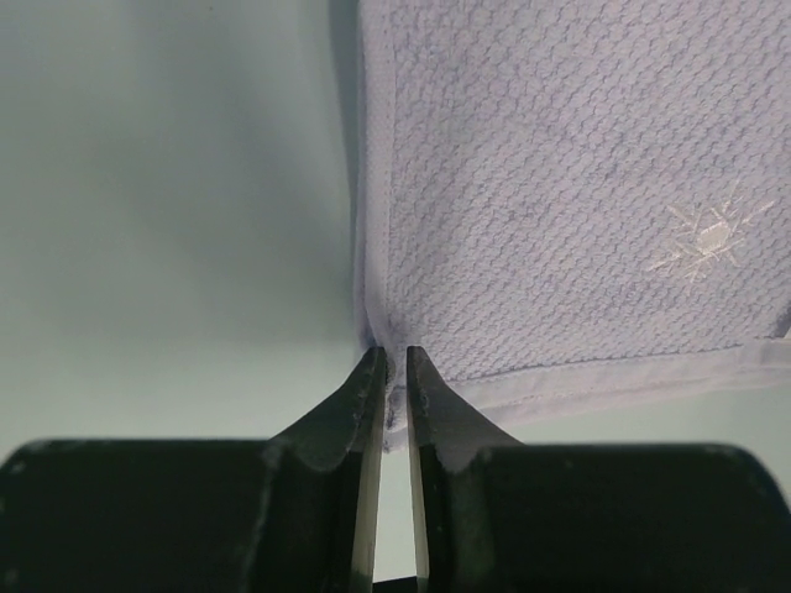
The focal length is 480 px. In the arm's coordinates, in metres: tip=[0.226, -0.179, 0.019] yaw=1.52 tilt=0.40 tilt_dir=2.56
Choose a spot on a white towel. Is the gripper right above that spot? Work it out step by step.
White towel: at (556, 185)
Going straight down, the gripper lands at: (388, 342)
Offset right in the image ≈ 0.050 m
Offset up in the image ≈ 0.050 m
Image right, in the arm's axes = (cos(yaw), sin(yaw)) = (cos(1.52), sin(1.52)) = (0.051, 0.999)
Image up, in the arm's axes = (-sin(yaw), cos(yaw)) = (-0.999, 0.051)
Move = offset right × image right + offset up × image up = 0.050 × (0.051, 0.999) + 0.050 × (-0.999, 0.051) = (-0.047, 0.053) m
New position = tip + move = (0.226, -0.179) + (-0.047, 0.053) = (0.179, -0.126) m
Distance to move = √((-0.047)² + 0.053²) = 0.071 m
Lined up (within 0.02 m)? 0.071 ≥ 0.02, so no
